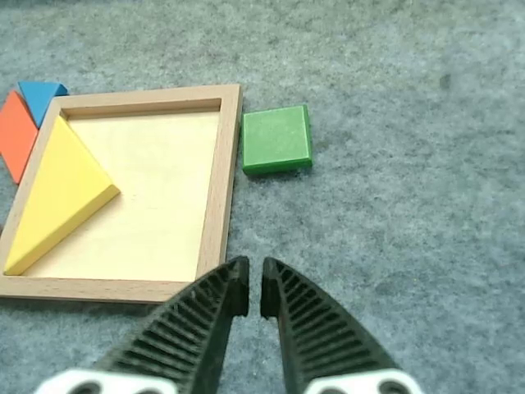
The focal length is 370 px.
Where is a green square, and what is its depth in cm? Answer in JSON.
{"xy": [277, 139], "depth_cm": 18.7}
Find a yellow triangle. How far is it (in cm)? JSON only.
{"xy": [57, 192], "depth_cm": 19.5}
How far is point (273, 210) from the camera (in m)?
0.181
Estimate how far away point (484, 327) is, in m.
0.145
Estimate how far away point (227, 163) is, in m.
0.186
